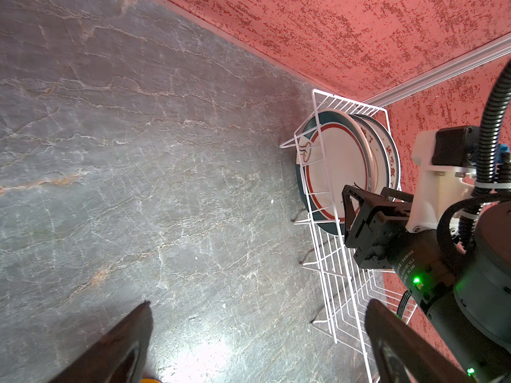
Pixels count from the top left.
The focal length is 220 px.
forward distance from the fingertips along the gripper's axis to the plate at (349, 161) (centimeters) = 26
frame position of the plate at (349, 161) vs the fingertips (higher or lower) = higher
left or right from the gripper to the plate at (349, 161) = right
